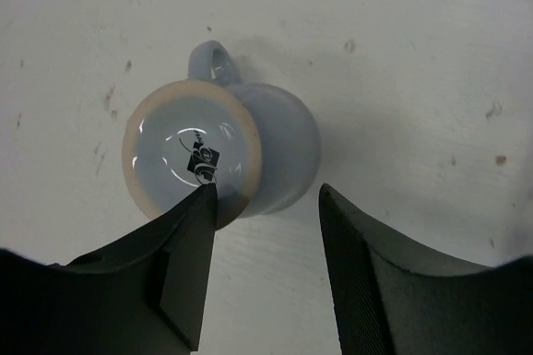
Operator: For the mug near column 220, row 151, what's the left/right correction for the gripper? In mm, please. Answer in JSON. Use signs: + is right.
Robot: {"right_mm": -18}
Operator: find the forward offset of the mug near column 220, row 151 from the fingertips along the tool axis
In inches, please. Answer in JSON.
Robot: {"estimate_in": 0.4}
